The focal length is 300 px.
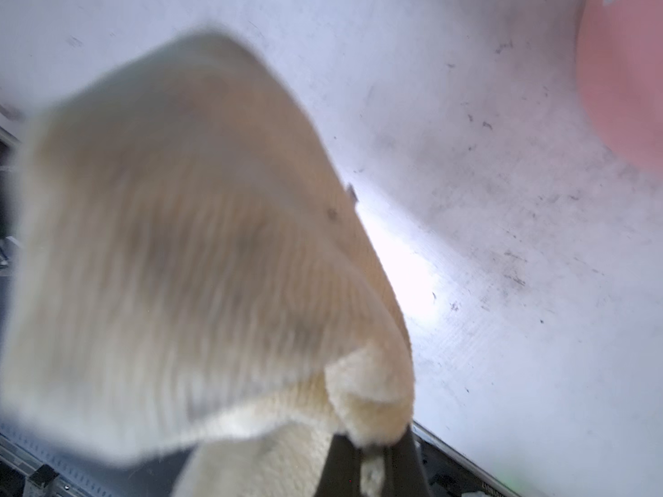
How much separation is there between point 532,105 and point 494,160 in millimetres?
44

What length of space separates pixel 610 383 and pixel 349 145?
12.47 inches

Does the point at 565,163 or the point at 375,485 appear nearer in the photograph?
the point at 375,485

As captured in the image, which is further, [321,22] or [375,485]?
[321,22]

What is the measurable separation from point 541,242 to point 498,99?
11.5cm

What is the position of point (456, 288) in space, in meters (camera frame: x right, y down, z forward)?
(0.117, 0.035, 0.271)

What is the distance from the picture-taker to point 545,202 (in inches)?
8.95

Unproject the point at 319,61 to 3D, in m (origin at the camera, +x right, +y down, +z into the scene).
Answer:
(-0.008, -0.142, 0.247)

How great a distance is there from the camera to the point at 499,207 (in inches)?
9.41

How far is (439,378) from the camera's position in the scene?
0.304m

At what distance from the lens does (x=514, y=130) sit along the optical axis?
0.219 meters

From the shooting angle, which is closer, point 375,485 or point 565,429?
point 375,485

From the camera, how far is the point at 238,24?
257mm

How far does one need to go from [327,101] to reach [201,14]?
12.3cm

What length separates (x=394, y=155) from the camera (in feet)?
0.825

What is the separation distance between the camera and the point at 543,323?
25.7cm

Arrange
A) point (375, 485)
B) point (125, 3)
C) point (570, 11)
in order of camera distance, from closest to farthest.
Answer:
point (375, 485), point (570, 11), point (125, 3)

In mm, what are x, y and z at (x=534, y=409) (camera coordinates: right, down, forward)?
(205, 151, 284)

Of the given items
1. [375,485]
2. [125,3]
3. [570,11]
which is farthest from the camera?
[125,3]

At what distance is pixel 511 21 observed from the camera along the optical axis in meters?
0.200

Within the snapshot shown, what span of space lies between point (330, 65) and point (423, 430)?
0.353 m

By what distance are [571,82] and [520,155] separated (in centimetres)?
5.5

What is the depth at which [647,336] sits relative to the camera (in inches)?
9.18
